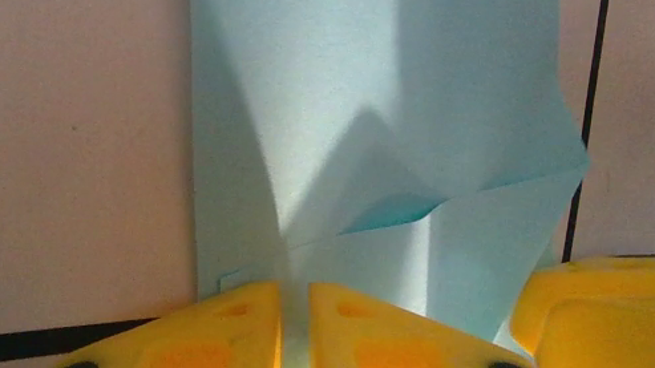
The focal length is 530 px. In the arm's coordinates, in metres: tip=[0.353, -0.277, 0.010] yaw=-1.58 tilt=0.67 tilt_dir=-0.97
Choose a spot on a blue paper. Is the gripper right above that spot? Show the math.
Blue paper: pixel (388, 146)
Going straight down, the gripper lands at: (285, 304)
Gap right in the picture: about 0.024 m
Gap up in the picture: about 0.026 m
Picture right, in the arm's axes = (cos(yaw), sin(yaw)) = (cos(-1.58), sin(-1.58)) = (-0.009, -1.000)
Picture up, in the arm's axes = (-sin(yaw), cos(yaw)) = (1.000, -0.009)
Move = gap right * picture right + gap up * picture up = 0.024 * (-0.009, -1.000) + 0.026 * (1.000, -0.009) = (0.026, -0.024) m
New position = tip + move = (0.353, -0.277) + (0.026, -0.024) = (0.379, -0.301) m
Distance to move = sqrt(0.026^2 + (-0.024)^2) = 0.035 m
Lined up (within 0.02 m)? 0.035 >= 0.02, so no
